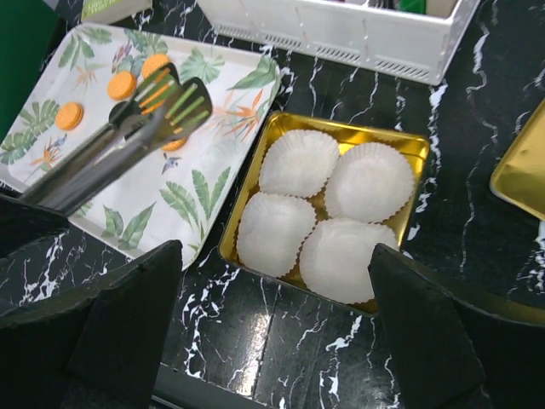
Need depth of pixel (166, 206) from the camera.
That's 43.1 centimeters.
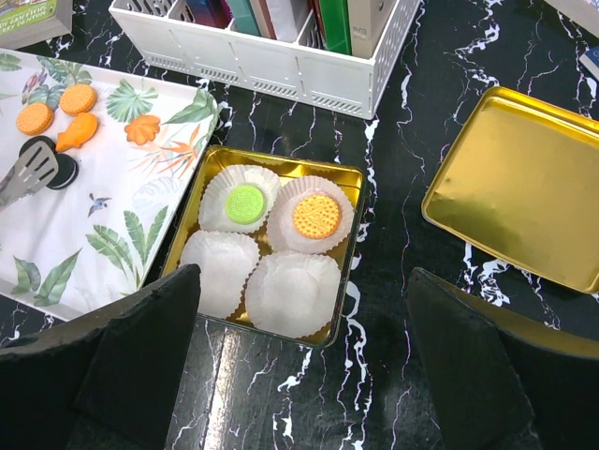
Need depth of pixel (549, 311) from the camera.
That's 33.2 centimeters.
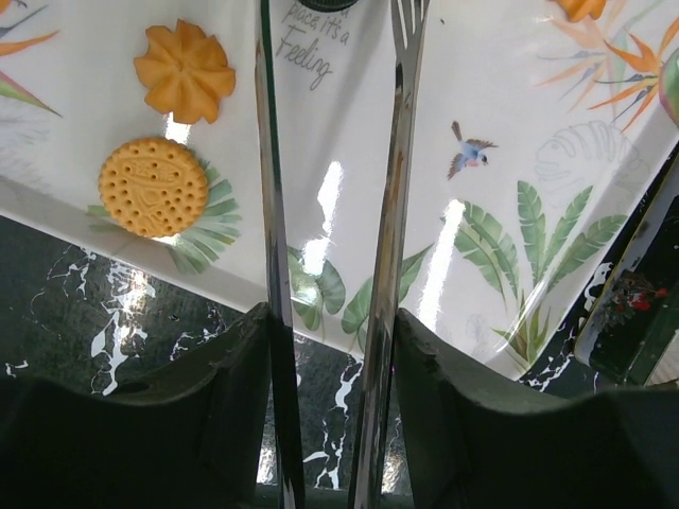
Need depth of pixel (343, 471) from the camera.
That's 28.3 centimeters.
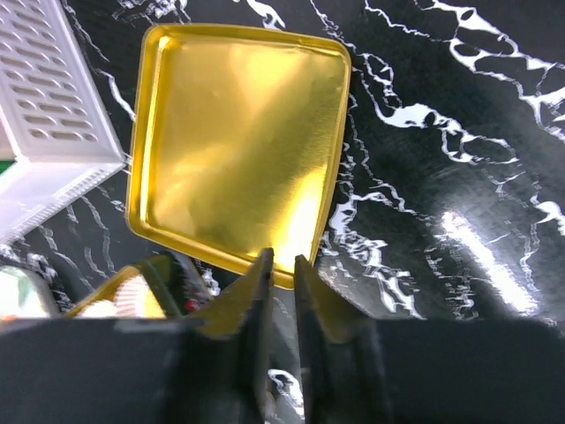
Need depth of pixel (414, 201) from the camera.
That's 22.8 centimeters.
